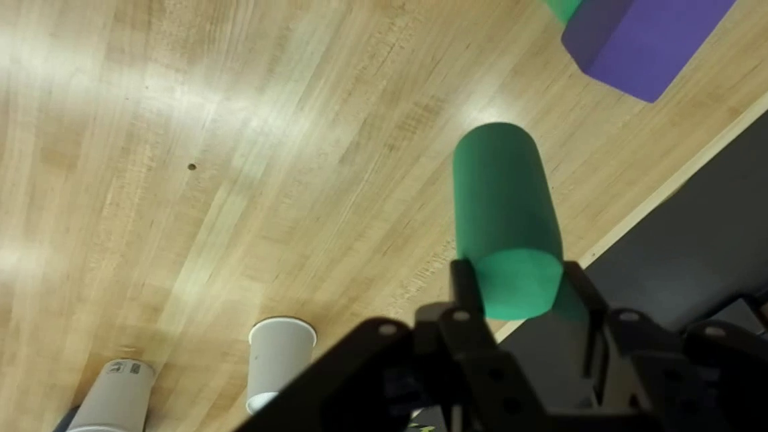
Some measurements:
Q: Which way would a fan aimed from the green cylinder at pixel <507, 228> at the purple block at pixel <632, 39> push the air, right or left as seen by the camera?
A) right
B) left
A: A
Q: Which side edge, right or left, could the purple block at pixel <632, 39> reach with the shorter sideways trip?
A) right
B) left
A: A
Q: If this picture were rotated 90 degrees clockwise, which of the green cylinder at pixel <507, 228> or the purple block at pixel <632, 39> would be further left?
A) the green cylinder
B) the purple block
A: A
